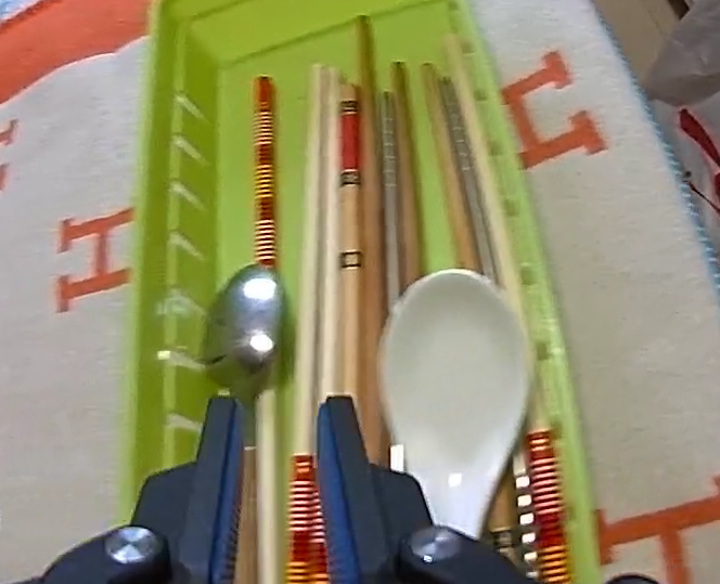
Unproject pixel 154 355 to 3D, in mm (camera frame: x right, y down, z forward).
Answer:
(-58, 19, 182)

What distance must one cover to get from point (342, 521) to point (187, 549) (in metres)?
0.023

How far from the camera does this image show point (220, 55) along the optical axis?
10.06 inches

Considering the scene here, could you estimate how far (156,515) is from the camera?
87mm

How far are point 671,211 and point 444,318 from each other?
76mm

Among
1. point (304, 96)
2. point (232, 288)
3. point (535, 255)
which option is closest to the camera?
point (535, 255)

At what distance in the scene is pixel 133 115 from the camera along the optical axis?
0.273 m

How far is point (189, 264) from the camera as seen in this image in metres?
0.209

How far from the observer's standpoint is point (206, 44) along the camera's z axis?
25.0 centimetres

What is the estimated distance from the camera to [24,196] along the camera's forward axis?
277 millimetres

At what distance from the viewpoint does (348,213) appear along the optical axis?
0.698 feet

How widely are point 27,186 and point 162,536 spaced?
0.824 ft

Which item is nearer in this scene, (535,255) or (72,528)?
(535,255)

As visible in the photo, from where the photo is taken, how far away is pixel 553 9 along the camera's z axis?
21.5 cm

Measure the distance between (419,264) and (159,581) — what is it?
0.458 feet

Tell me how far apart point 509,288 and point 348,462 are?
0.327 ft

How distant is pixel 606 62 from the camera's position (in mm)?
200

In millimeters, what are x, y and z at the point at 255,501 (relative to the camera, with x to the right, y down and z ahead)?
(-30, 63, 191)

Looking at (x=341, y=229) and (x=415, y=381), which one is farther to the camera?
(x=341, y=229)

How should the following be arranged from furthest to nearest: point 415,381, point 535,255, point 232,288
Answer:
point 232,288
point 415,381
point 535,255

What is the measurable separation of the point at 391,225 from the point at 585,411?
82 mm

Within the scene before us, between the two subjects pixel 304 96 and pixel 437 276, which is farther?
pixel 304 96

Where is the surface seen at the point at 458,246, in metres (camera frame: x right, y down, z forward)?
(0.030, -0.013, 0.200)
